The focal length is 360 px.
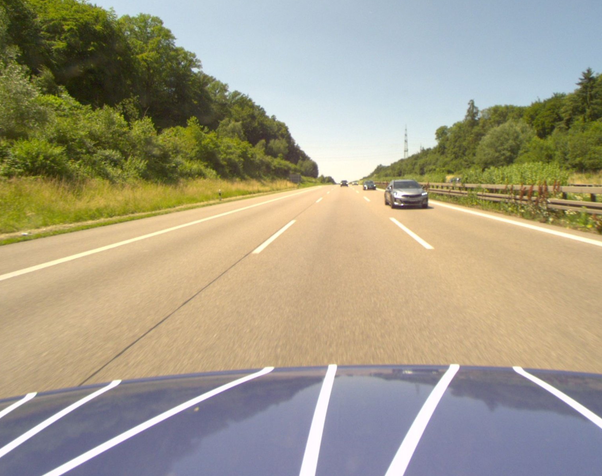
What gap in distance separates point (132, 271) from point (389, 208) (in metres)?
14.6

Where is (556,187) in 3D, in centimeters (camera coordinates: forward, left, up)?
(1161, -887, 174)

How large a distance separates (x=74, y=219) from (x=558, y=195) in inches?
736

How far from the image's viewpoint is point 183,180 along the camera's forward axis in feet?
108

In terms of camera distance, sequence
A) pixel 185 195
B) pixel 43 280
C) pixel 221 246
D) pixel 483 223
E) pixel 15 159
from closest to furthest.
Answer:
pixel 43 280
pixel 221 246
pixel 483 223
pixel 15 159
pixel 185 195

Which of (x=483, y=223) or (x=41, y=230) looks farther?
(x=41, y=230)

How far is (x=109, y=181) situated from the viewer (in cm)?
2151

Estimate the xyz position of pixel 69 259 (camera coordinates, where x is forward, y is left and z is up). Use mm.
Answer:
(8895, 5220, -400)

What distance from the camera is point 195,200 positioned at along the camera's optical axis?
28638mm

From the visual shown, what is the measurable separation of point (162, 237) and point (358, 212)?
948 cm

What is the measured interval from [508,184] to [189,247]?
13.7m

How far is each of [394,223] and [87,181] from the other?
17.8m

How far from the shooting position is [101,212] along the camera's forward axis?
18.5 m

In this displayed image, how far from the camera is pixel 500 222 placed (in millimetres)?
12101

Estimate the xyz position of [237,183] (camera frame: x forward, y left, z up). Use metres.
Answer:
(44.90, 7.60, 6.82)

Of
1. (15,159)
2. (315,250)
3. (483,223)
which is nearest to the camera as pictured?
(315,250)

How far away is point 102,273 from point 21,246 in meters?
5.74

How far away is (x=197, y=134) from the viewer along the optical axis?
43.4 m

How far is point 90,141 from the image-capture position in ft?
93.7

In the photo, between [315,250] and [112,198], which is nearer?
[315,250]

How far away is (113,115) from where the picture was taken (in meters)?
27.6

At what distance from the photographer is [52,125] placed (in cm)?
2048
